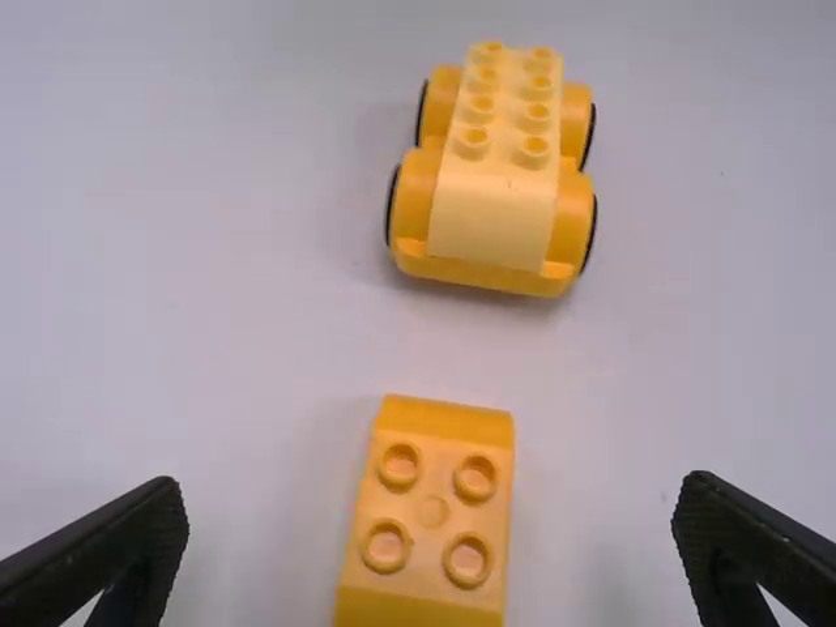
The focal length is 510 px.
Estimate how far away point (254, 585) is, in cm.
11.2
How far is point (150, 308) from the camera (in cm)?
15.1
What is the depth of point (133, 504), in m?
0.080
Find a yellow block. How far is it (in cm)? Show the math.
Pixel: (427, 541)
Edges: (356, 510), (509, 521)
Size in the image = √((509 - 356)² + (521 - 510)²) = 153 px
Physical size ≈ 3.1 cm
Depth = focal length × physical size / size in the image = 510 × 3.1 / 153 = 10.3 cm
